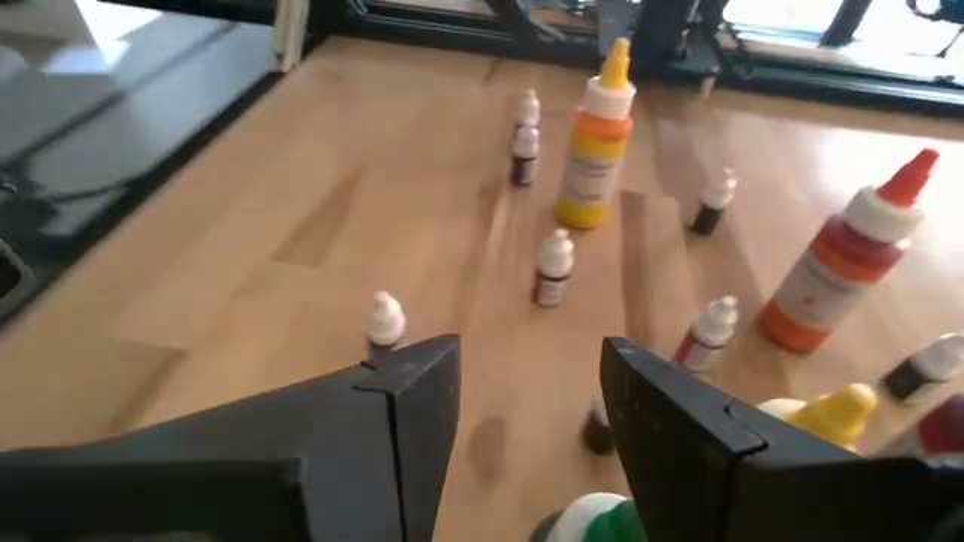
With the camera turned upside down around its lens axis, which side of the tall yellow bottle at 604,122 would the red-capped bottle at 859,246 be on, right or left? left
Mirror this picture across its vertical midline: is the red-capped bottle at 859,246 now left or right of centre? left
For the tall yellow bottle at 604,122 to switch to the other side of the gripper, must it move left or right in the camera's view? left
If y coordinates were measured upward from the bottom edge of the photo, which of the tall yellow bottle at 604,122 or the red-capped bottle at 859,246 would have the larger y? the tall yellow bottle
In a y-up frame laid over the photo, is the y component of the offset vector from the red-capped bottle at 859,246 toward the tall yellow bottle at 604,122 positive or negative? positive
